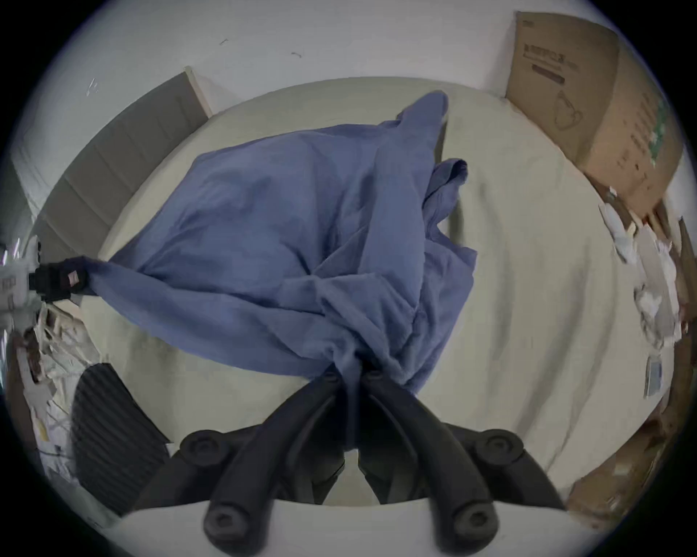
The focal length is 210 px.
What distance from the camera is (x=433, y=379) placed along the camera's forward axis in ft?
0.443

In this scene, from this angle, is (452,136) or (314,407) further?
(452,136)

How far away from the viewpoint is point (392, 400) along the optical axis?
70 millimetres

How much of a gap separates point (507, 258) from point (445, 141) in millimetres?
226

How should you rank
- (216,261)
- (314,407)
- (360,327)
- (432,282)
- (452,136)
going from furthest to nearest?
(452,136) → (216,261) → (432,282) → (360,327) → (314,407)

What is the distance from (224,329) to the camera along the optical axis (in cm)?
15.1

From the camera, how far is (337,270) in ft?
0.504

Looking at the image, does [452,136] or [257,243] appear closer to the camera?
[257,243]

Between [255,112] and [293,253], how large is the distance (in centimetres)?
68.4

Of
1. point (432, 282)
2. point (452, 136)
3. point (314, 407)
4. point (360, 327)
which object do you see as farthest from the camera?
point (452, 136)

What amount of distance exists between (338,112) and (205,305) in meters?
0.459

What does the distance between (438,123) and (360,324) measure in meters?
0.333

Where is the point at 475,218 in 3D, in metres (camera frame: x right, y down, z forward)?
(0.138, -0.066, 0.190)

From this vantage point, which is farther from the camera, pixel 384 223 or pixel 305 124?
pixel 305 124

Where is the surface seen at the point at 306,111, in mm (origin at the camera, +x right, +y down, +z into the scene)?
(-105, -421, 398)

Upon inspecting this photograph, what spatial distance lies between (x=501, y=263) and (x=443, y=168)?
0.384 ft

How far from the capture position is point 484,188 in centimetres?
20.9

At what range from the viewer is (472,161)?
0.775 ft

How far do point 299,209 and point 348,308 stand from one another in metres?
0.117

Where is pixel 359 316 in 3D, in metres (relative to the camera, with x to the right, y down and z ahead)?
(0.007, 0.022, 0.122)

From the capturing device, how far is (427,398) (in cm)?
13.0

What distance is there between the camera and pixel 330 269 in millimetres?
155

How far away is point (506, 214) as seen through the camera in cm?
18.9
